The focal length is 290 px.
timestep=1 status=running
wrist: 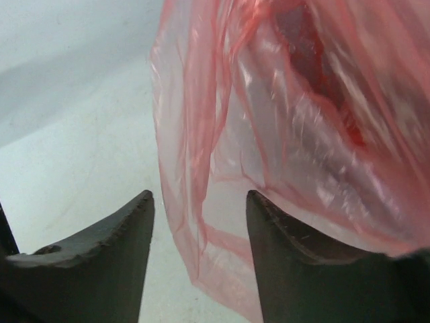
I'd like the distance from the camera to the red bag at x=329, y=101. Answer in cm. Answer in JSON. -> {"answer_cm": 24.8}
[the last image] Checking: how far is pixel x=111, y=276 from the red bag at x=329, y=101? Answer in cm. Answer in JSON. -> {"answer_cm": 22.6}
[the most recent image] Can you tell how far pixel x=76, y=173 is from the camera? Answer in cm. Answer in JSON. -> {"answer_cm": 34.8}
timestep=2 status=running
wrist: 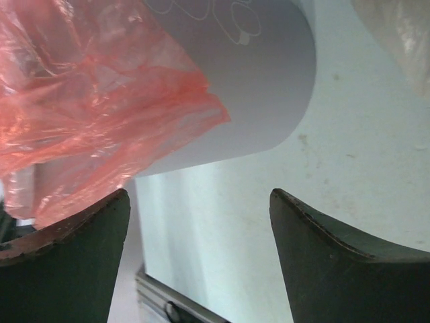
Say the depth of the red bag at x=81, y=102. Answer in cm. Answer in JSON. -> {"answer_cm": 13.8}
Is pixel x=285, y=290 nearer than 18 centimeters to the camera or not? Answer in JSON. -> {"answer": false}
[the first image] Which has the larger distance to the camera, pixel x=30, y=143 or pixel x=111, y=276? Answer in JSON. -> {"answer": "pixel x=30, y=143"}
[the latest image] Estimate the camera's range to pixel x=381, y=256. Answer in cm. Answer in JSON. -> {"answer_cm": 6.9}
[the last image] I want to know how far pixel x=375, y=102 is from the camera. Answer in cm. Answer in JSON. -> {"answer_cm": 26.1}
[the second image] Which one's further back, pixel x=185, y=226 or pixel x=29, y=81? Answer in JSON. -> {"answer": "pixel x=185, y=226"}
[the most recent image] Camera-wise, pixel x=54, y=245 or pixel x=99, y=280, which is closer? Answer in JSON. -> {"answer": "pixel x=54, y=245"}
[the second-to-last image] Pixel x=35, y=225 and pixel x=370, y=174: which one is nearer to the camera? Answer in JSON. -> {"answer": "pixel x=370, y=174"}
